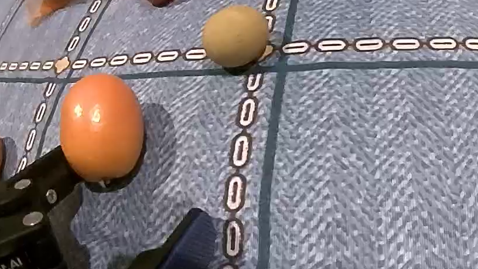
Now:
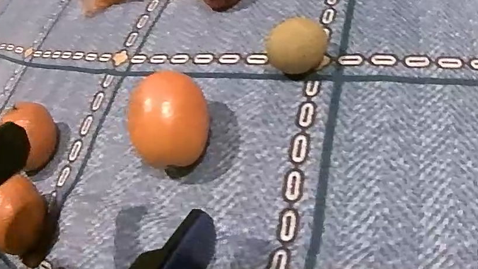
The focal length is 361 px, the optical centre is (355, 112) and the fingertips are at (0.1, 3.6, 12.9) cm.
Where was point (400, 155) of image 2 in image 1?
[352, 150]
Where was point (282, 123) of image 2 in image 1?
[221, 123]
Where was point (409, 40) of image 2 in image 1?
[359, 22]
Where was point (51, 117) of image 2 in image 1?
out of view
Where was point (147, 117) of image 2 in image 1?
[76, 126]
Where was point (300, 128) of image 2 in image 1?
[241, 128]
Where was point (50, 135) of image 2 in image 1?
out of view
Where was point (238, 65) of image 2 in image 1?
[177, 62]
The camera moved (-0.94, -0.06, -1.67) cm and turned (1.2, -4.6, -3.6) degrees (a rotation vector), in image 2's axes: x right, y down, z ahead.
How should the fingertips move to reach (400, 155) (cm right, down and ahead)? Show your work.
In image 1: (352, 150)
Lens distortion: small
Without the rotation = (352, 150) rotated by (-1.2, 4.6, 3.6) degrees = (378, 158)
Disparity in x = 378 - 400 = -22 px
Pixels from centre = 378 - 355 = 23 px
Depth = (focal length * move right - pixels from centre * move ahead) / disparity = (361 * (-0.94) - 23 * (-1.67)) / (-22) = (-339.34 - (-38.41)) / (-22) = -300.93 / (-22) = 13.7 cm
Right of the camera = (x - centre x) * depth / focal length = (400 - 355) * 13.7 / 361 = 1.7 cm
Down from the camera = (y - centre y) * depth / focal length = (155 - 112) * 13.7 / 361 = 1.6 cm
From the fingertips = (right, down, depth) - fingertips = (1.7, 1.6, 13.7) - (0.1, 3.6, 12.9) = (1.6, -2.0, 0.8) cm
Between the fingers? maybe
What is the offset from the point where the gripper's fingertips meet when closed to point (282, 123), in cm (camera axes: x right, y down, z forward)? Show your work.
In image 1: (221, 123)
Lens distortion: too large to triangulate
Depth: about 15.3 cm
Right of the camera = (x - centre x) * depth / focal length = (282 - 355) * 15.3 / 361 = -3.1 cm
Down from the camera = (y - centre y) * depth / focal length = (123 - 112) * 15.3 / 361 = 0.5 cm
From the fingertips = (right, down, depth) - fingertips = (-3.1, 0.5, 15.3) - (0.1, 3.6, 12.9) = (-3.2, -3.1, 2.4) cm
Between the fingers? no
